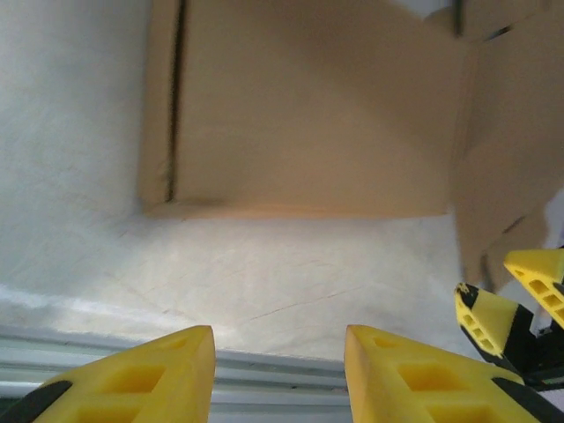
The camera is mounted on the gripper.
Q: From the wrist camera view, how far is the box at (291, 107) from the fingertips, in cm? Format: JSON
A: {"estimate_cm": 15.7}
